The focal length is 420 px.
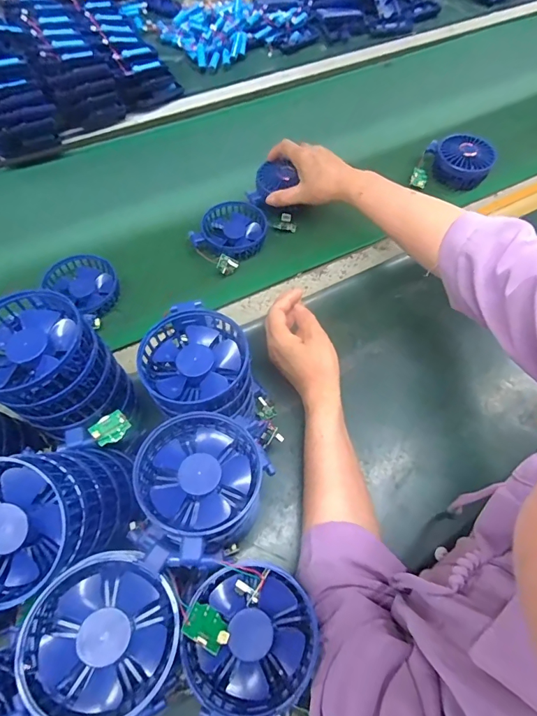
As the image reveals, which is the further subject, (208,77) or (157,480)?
(208,77)

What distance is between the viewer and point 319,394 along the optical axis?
43.0cm

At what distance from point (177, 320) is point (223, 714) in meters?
0.286

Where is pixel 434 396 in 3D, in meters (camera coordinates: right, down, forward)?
(0.207, 0.048, 0.512)

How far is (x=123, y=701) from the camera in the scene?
0.249 meters

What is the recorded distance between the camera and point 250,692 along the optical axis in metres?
0.266

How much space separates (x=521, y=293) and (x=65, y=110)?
0.704 m

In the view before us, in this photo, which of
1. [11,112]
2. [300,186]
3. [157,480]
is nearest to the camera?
[157,480]

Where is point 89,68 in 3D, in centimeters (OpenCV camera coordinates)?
(-28.3, -45.9, 68.3)

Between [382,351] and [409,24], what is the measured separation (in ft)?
2.545

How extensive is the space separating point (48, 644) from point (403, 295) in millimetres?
501

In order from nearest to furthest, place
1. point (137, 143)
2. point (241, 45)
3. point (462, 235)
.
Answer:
point (462, 235) → point (137, 143) → point (241, 45)

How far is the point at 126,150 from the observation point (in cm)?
72.3

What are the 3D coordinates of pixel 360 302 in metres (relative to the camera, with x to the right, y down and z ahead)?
(0.120, -0.072, 0.542)

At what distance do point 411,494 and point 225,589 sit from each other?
25.5 centimetres

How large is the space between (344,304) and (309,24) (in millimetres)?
680

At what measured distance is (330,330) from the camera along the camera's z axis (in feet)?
1.718

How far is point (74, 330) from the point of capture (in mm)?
339

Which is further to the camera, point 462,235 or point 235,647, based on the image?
point 462,235

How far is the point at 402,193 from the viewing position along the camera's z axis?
1.634 feet

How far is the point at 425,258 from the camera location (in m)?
0.493

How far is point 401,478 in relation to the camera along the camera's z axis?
0.458m

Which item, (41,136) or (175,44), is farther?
(175,44)
